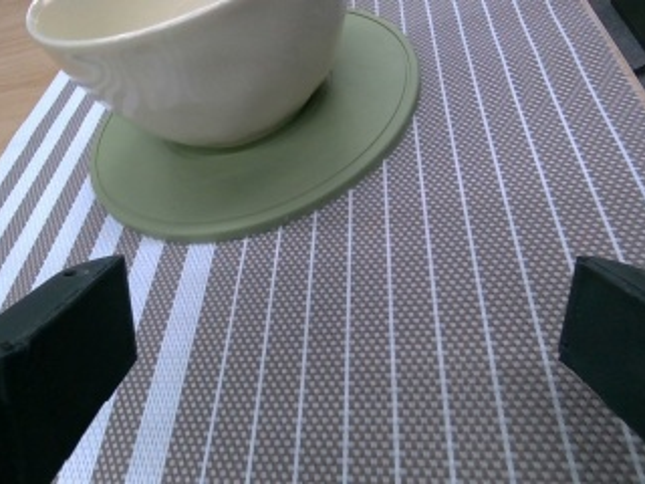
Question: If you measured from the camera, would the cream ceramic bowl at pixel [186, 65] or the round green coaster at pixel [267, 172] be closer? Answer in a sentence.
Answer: I'd say the cream ceramic bowl.

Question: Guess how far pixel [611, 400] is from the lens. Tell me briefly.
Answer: About 7.7 centimetres.

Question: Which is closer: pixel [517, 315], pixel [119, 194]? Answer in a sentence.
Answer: It's pixel [517, 315].

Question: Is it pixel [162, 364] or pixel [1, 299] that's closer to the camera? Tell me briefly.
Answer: Should be pixel [162, 364].

